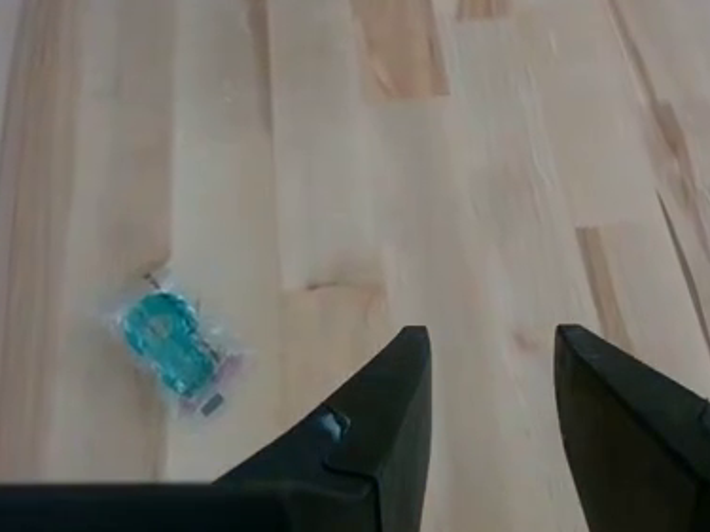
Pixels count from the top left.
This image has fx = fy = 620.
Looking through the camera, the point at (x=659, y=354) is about 9.5 inches away.
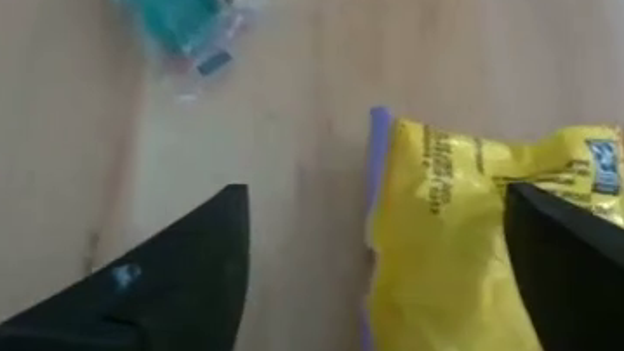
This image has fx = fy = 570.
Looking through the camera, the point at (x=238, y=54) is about 5.8 inches away.
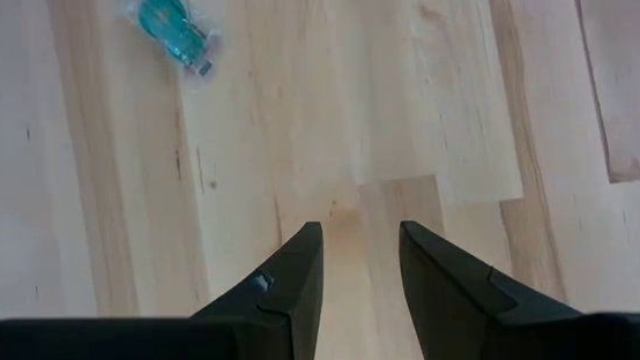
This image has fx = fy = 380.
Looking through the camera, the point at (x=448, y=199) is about 7.8 inches away.
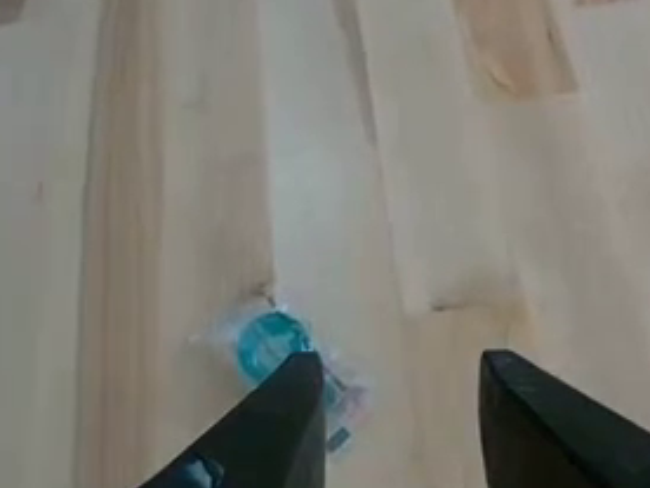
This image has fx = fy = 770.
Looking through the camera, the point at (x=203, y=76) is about 13.7 inches away.
